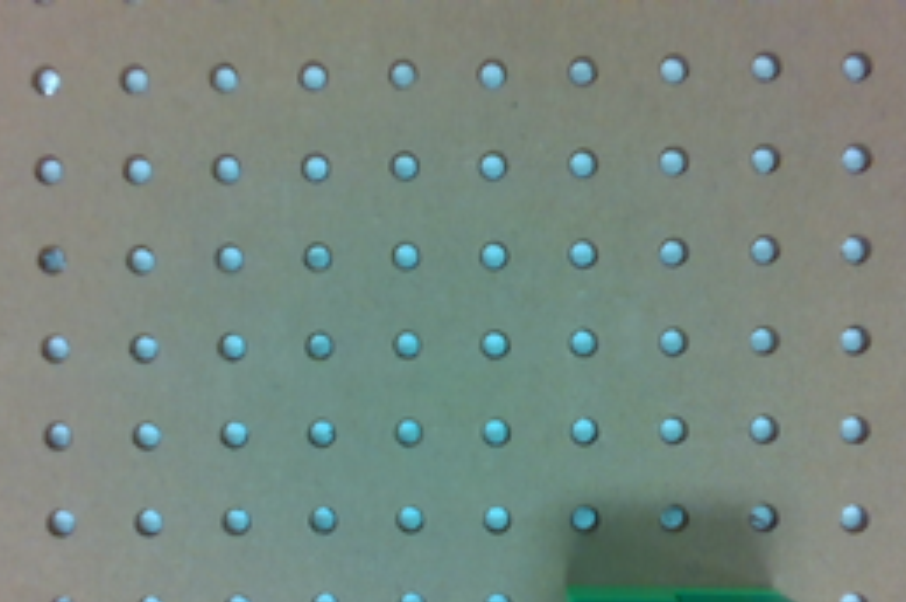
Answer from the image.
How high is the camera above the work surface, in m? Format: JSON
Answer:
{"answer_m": 0.307}
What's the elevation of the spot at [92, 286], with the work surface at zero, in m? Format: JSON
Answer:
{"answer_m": 0.000}
